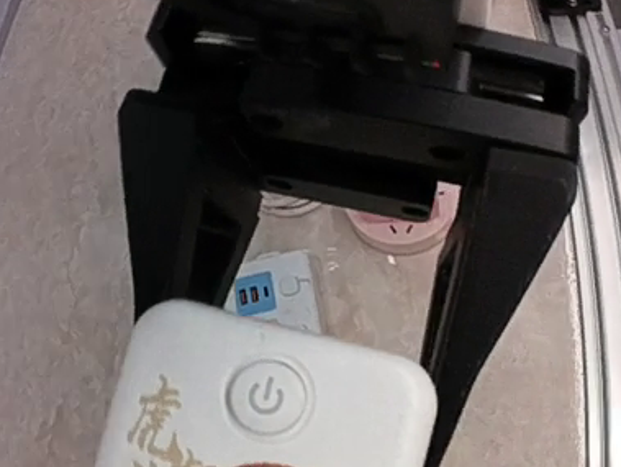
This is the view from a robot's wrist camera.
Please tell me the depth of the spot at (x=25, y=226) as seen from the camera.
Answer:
608 mm.
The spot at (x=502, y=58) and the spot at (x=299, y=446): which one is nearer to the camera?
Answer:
The spot at (x=299, y=446).
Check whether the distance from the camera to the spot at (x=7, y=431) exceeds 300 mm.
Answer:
Yes.
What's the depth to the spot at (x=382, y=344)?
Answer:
476 mm.
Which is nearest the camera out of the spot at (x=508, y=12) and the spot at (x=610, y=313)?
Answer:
The spot at (x=610, y=313).
